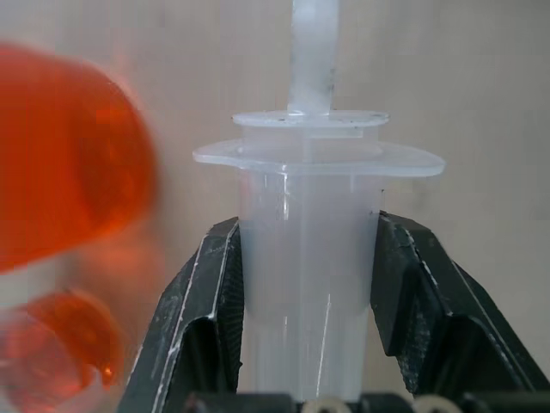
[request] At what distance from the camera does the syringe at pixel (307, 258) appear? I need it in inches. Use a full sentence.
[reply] Relative to the camera, the syringe at pixel (307, 258) sits at a depth of 3.1 in.
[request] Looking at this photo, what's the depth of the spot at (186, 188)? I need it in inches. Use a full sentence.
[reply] In this image, the depth of the spot at (186, 188) is roughly 5.3 in.
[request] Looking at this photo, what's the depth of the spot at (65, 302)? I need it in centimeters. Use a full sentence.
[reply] In this image, the depth of the spot at (65, 302) is roughly 15.4 cm.
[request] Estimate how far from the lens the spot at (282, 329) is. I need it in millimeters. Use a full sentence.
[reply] In this image, the depth of the spot at (282, 329) is roughly 86 mm.
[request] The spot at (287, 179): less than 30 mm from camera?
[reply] No
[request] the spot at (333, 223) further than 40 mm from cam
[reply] Yes
